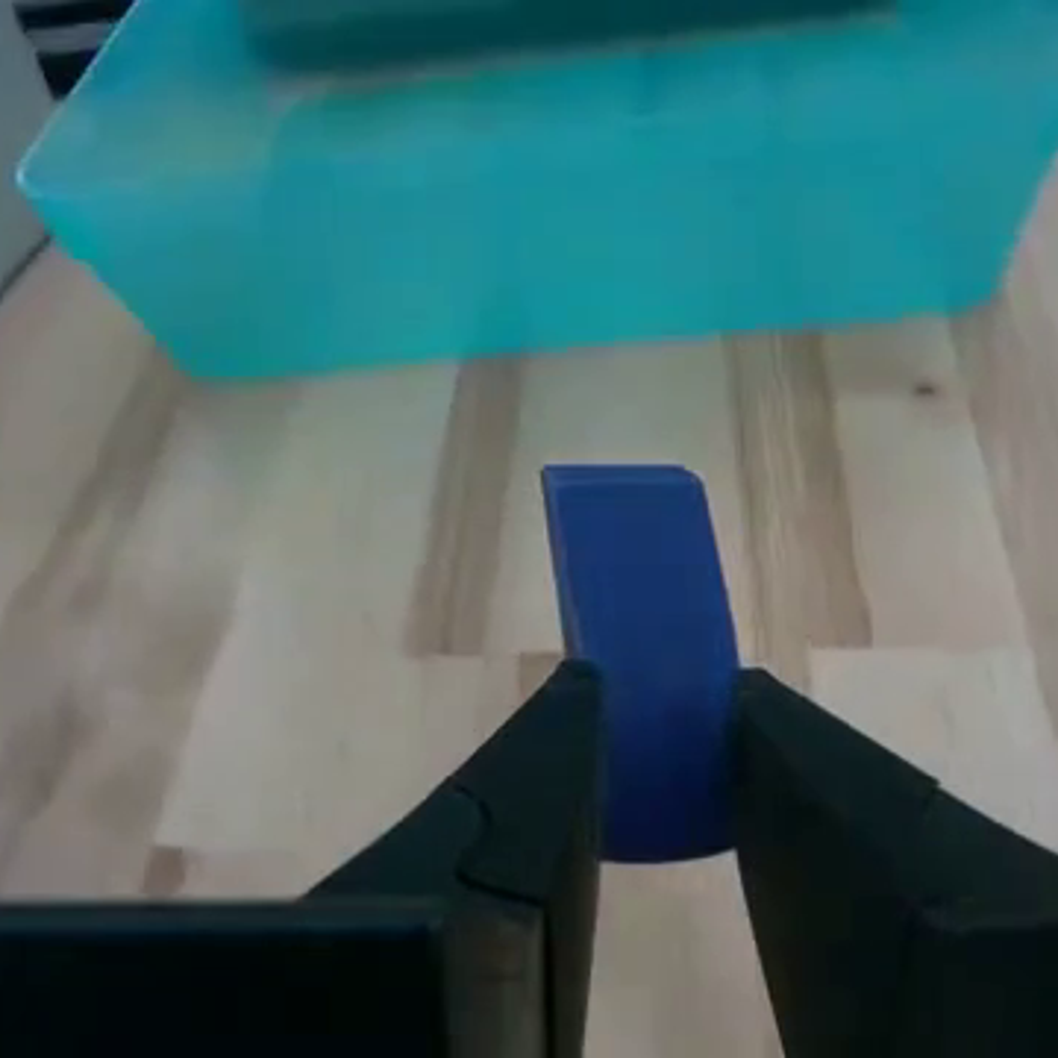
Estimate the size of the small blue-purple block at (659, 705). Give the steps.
Real span ~ 4.9 cm
Endpoints: (625, 466), (681, 859)
Apparent span = sqrt((681 - 625)**2 + (859 - 466)**2) = 397 px
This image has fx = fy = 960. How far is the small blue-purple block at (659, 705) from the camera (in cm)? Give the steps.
Depth = focal length * real span / apparent span = 960 * 4.9 / 397 = 11.8 cm
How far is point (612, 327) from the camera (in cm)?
26.3
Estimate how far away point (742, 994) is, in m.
0.154
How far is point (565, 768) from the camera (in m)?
0.078
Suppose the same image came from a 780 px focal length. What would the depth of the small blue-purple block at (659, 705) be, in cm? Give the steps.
Depth = focal length * real span / apparent span = 780 * 4.9 / 397 = 9.6 cm
